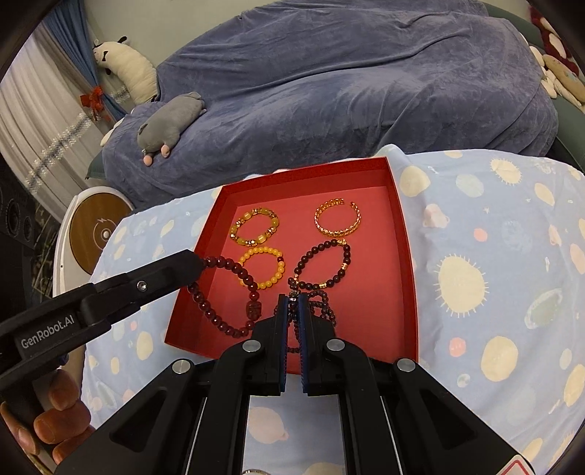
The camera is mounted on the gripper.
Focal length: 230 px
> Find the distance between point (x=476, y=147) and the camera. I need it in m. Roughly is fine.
0.55 m.
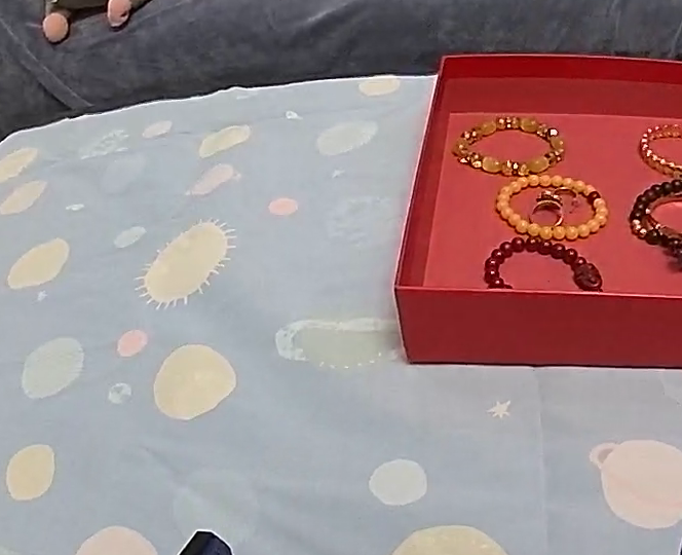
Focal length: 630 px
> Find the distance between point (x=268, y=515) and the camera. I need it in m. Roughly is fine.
0.25 m.
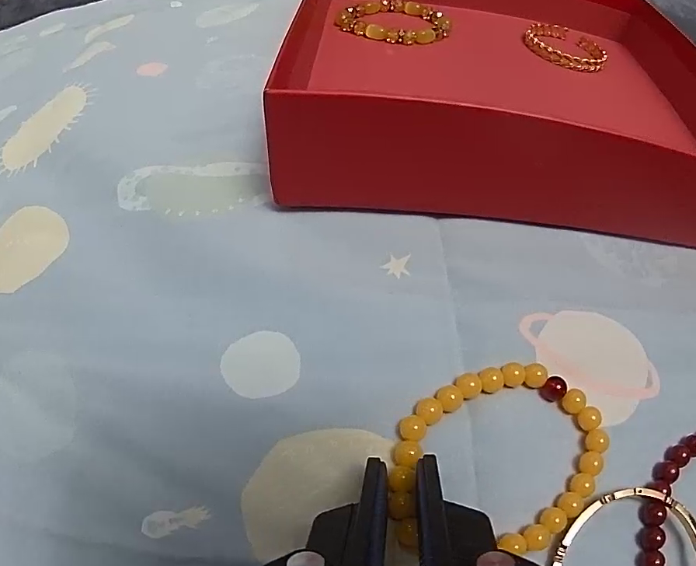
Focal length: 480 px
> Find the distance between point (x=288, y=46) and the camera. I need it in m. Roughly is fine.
0.16 m.
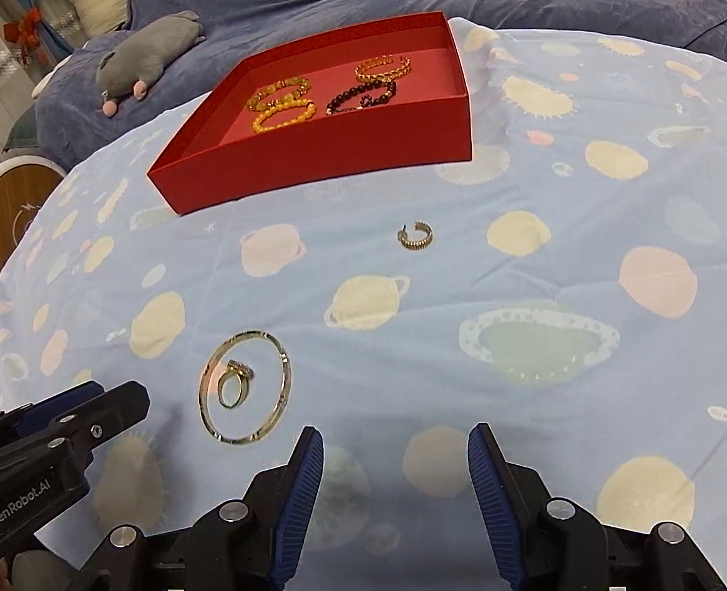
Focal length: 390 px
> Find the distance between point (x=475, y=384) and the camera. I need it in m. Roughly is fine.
0.15 m.
